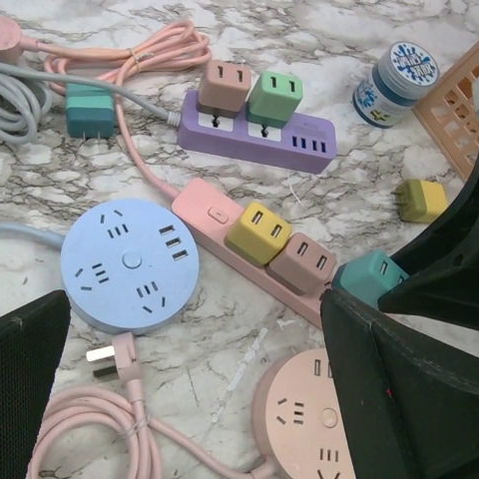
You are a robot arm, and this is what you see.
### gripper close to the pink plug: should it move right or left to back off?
right

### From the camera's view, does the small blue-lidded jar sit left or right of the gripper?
right

